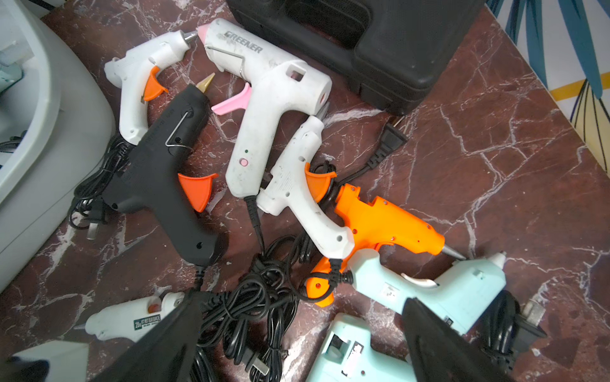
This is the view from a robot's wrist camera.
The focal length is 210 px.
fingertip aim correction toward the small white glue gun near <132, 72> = 19.7 cm left / 8.9 cm up
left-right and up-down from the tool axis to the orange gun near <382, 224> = 7.6 cm right / 3.0 cm down
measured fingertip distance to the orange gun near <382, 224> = 13.2 cm
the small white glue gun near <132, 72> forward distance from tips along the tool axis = 21.4 cm
